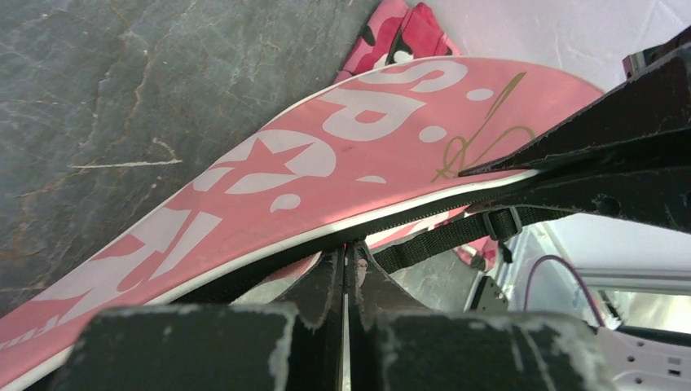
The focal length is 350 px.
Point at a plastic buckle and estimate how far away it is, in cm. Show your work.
Pixel: (517, 216)
Endpoints: (486, 229), (519, 218)
Size in pixels = √((519 - 486)² + (229 - 218)²) = 35 px
Real size ≈ 1.9 cm
Distance from the camera = focal length · real size / size in pixels = 350 · 1.9 / 35 = 19.0 cm
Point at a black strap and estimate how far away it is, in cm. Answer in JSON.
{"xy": [497, 224], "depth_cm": 20.8}
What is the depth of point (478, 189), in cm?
15.5
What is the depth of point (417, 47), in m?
0.437
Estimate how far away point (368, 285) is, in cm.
9.0
